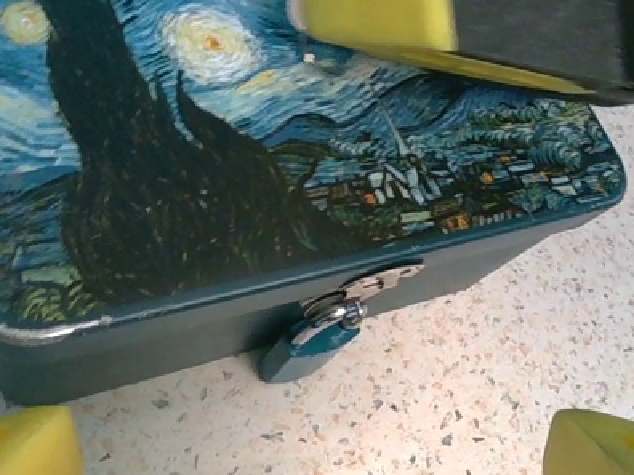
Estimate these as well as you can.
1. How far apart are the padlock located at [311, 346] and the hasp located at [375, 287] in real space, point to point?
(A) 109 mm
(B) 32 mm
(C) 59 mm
B
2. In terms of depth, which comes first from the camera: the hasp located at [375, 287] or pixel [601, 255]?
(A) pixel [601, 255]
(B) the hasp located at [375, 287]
B
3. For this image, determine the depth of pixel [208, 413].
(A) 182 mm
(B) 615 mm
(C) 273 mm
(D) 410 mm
A
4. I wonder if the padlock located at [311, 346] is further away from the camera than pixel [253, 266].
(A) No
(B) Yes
B
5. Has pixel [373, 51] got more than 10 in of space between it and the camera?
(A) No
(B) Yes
A
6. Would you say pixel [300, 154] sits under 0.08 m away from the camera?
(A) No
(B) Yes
A
